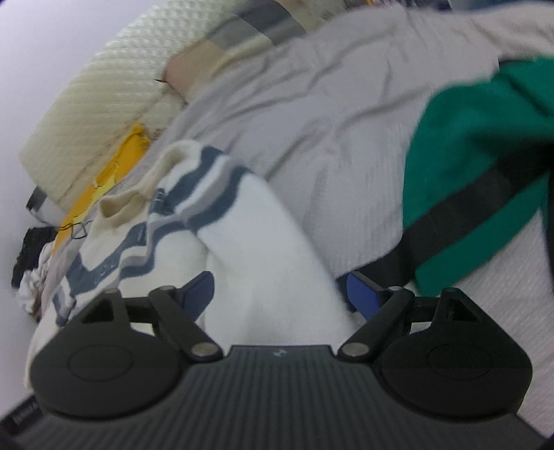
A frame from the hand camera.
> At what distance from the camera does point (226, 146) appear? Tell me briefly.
Looking through the camera, point (226, 146) is about 511 millimeters away.
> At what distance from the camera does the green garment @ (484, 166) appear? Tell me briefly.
Looking through the camera, the green garment @ (484, 166) is about 151 millimeters away.
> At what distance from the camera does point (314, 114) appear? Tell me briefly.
Looking through the camera, point (314, 114) is about 419 millimeters away.
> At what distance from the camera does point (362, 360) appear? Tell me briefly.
Looking through the camera, point (362, 360) is about 54 millimeters away.
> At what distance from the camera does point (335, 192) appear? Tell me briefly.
Looking through the camera, point (335, 192) is about 269 millimeters away.
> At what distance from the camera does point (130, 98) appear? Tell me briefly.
Looking through the camera, point (130, 98) is about 900 millimeters away.
